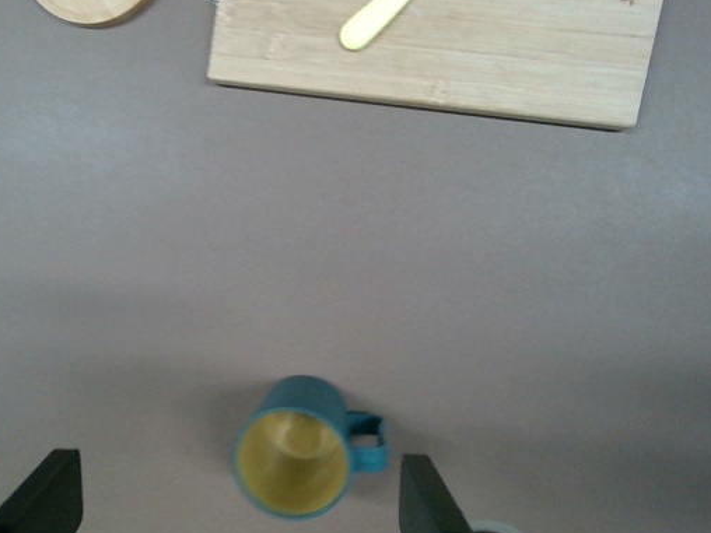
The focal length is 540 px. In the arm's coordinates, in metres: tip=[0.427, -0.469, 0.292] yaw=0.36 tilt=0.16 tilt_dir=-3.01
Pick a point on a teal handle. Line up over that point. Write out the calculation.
Teal handle: at (370, 460)
Where the gripper would land: (319, 333)
Offset right in the image ≈ 0.041 m
Offset up in the image ≈ -0.076 m
Image right, in the arm's axes = (cos(yaw), sin(yaw)) = (cos(0.36), sin(0.36)) = (0.936, 0.352)
Image up, in the arm's axes = (-sin(yaw), cos(yaw)) = (-0.352, 0.936)
Move = offset right × image right + offset up × image up = 0.041 × (0.936, 0.352) + (-0.076) × (-0.352, 0.936) = (0.065, -0.057) m
Target = tip + move = (0.427, -0.469) + (0.065, -0.057) = (0.492, -0.526) m
Length of the move = √(0.065² + (-0.057)²) = 0.086 m
Lined up before moving (within 0.02 m)? 0.086 ≥ 0.02, so no
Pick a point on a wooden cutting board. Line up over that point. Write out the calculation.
Wooden cutting board: at (533, 28)
Where the gripper would land: (319, 333)
Offset right in the image ≈ 0.165 m
Offset up in the image ≈ 0.233 m
Image right, in the arm's axes = (cos(yaw), sin(yaw)) = (cos(0.36), sin(0.36)) = (0.936, 0.352)
Image up, in the arm's axes = (-sin(yaw), cos(yaw)) = (-0.352, 0.936)
Move = offset right × image right + offset up × image up = 0.165 × (0.936, 0.352) + 0.233 × (-0.352, 0.936) = (0.072, 0.276) m
Target = tip + move = (0.427, -0.469) + (0.072, 0.276) = (0.499, -0.193) m
Length of the move = √(0.072² + 0.276²) = 0.285 m
Lined up before moving (within 0.02 m)? 0.285 ≥ 0.02, so no
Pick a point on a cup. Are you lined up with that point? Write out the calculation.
Cup: at (297, 458)
Where the gripper would land: (319, 333)
Offset right in the image ≈ -0.018 m
Offset up in the image ≈ -0.098 m
Image right, in the arm's axes = (cos(yaw), sin(yaw)) = (cos(0.36), sin(0.36)) = (0.936, 0.352)
Image up, in the arm's axes = (-sin(yaw), cos(yaw)) = (-0.352, 0.936)
Move = offset right × image right + offset up × image up = -0.018 × (0.936, 0.352) + (-0.098) × (-0.352, 0.936) = (0.018, -0.098) m
Target = tip + move = (0.427, -0.469) + (0.018, -0.098) = (0.445, -0.567) m
Length of the move = √(0.018² + (-0.098)²) = 0.100 m
Lined up (within 0.02 m)? 0.100 ≥ 0.02, so no
